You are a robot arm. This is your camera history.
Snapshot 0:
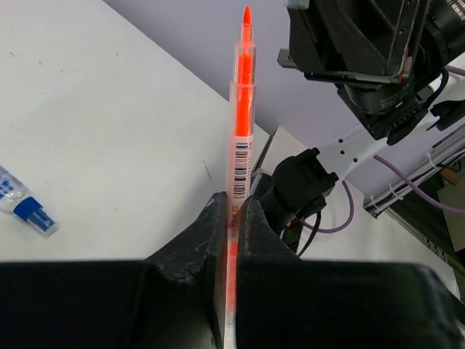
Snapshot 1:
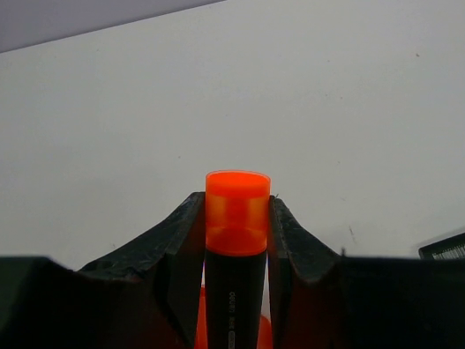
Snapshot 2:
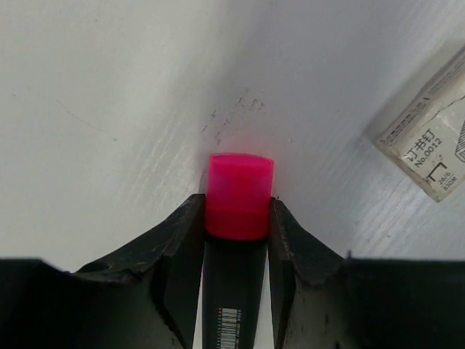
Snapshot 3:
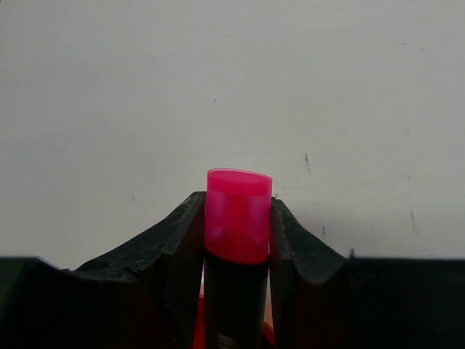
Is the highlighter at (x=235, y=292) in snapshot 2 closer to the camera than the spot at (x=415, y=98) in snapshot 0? yep
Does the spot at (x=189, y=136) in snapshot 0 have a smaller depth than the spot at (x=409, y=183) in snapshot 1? nope
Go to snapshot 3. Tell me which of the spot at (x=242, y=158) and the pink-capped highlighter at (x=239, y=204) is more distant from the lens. spot at (x=242, y=158)
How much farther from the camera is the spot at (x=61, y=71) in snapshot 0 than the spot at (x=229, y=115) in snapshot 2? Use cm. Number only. 41
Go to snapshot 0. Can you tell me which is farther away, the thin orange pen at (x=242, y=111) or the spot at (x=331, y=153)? spot at (x=331, y=153)
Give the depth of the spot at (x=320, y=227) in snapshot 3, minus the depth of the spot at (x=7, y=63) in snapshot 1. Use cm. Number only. -19
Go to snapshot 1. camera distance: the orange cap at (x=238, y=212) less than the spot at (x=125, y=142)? yep
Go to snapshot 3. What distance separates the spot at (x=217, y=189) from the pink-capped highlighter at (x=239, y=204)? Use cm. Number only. 1
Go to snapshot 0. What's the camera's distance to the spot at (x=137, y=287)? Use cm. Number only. 4
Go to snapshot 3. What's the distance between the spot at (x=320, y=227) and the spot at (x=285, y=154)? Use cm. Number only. 6
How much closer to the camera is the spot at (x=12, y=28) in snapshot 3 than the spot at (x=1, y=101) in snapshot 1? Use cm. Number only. 7
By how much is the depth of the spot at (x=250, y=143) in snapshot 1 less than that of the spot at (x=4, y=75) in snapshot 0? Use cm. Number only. 14
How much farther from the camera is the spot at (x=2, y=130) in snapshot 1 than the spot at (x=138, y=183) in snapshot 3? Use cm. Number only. 12
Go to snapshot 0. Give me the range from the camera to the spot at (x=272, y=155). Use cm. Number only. 72
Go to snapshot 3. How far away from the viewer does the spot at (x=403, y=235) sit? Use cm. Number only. 24
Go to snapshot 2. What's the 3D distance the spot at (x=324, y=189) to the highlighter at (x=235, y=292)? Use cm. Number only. 6
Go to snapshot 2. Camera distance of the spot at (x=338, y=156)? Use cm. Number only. 14
